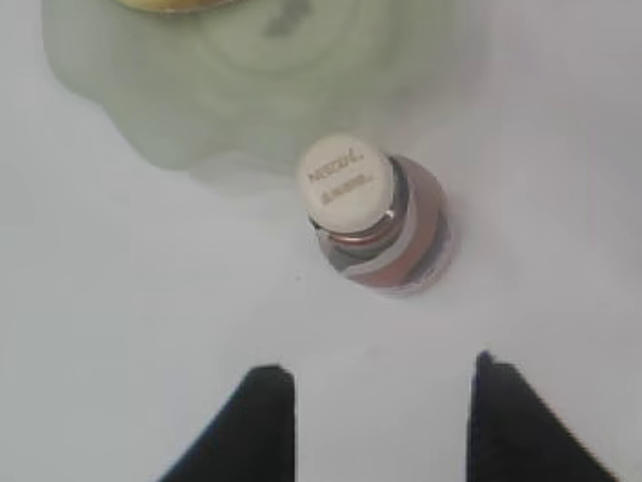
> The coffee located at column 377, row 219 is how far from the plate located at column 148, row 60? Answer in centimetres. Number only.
22.0
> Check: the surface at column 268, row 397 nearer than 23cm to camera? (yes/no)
Yes.
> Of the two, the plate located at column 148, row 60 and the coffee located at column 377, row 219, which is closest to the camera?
coffee
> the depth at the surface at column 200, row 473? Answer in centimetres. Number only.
9.1
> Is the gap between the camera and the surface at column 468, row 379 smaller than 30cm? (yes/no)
No.
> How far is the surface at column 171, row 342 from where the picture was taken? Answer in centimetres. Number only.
47.1
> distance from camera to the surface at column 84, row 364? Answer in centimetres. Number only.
48.0
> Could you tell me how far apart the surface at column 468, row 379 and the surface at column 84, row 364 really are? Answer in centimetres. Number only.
20.0
